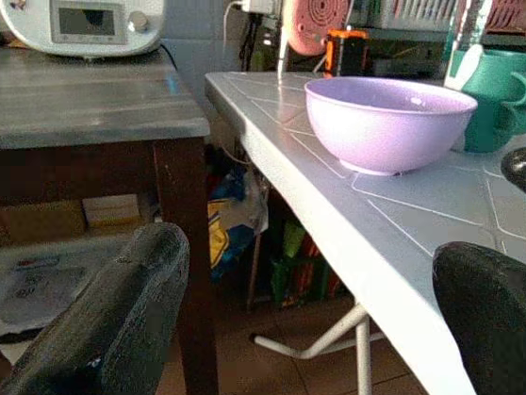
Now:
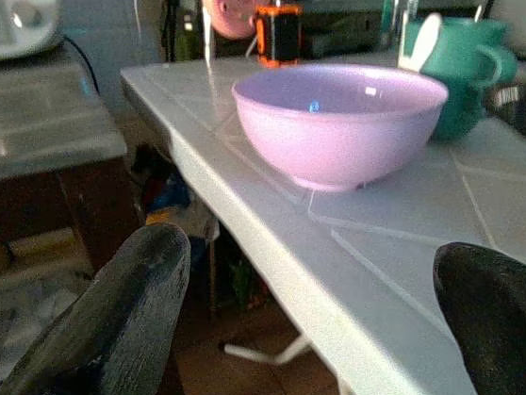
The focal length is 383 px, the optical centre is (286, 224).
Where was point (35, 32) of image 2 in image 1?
[143, 36]
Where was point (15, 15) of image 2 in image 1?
[130, 22]
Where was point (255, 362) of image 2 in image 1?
[282, 355]
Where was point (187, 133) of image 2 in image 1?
[259, 124]
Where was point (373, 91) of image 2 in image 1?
[418, 101]
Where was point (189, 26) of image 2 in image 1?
[267, 42]
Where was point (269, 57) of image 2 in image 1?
[334, 74]
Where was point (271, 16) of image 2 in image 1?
[341, 38]
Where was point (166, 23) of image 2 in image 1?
[246, 39]
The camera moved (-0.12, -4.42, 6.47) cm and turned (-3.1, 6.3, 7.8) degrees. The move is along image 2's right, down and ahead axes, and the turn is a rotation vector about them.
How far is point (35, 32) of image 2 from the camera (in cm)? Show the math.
In image 1: (143, 36)
Lens distortion: small
Without the rotation = (143, 36) rotated by (3.1, -6.3, -7.8) degrees = (60, 25)
Shift in x = 60 − 35 = 25 px
Pixels from centre = 60 − 286 = -226 px
Depth = (focal length × move right − pixels from centre × move ahead) ÷ shift = (383 × (-0.12) − (-226) × 6.47) ÷ 25 = (-45.96 − (-1462.22)) ÷ 25 = 1416.26 ÷ 25 = 56.7 cm
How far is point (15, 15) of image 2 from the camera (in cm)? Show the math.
In image 1: (130, 22)
Lens distortion: small
Without the rotation = (130, 22) rotated by (3.1, -6.3, -7.8) degrees = (42, 10)
Shift in x = 42 − 15 = 27 px
Pixels from centre = 42 − 286 = -244 px
Depth = (focal length × move right − pixels from centre × move ahead) ÷ shift = (383 × (-0.12) − (-244) × 6.47) ÷ 27 = (-45.96 − (-1578.68)) ÷ 27 = 1532.72 ÷ 27 = 56.8 cm
